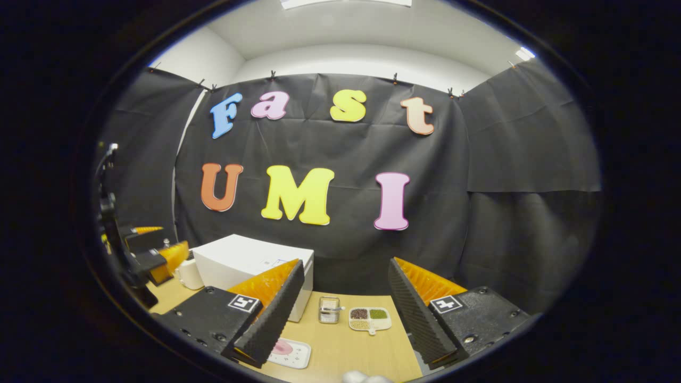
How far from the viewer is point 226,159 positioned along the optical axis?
804 mm

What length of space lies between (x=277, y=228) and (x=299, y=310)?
0.490 metres

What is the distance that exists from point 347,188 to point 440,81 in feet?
3.574

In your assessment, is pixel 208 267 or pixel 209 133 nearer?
pixel 208 267

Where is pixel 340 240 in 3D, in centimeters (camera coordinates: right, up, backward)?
(-0.7, -25.5, -82.2)

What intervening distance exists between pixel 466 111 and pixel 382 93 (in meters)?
0.550

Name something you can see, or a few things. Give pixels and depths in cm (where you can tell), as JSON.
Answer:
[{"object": "small metal rack", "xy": [329, 309], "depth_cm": 50.9}, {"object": "divided food tray", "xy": [370, 318], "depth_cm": 47.1}, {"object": "small white appliance", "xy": [187, 273]}]

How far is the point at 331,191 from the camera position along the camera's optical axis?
83.8 cm

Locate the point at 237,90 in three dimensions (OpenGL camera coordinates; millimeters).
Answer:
(-755, 860, -809)

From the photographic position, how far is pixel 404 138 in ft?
2.614

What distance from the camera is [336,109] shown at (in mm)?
840

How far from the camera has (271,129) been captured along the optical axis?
829 mm

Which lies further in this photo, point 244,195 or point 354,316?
point 244,195

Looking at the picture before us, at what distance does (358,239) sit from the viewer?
817mm

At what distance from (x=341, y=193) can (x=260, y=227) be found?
0.474 meters

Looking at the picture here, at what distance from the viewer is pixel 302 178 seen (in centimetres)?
84.2

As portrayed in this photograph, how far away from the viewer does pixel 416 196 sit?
79.0cm

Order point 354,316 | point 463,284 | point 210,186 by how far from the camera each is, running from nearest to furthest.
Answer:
point 354,316 < point 463,284 < point 210,186
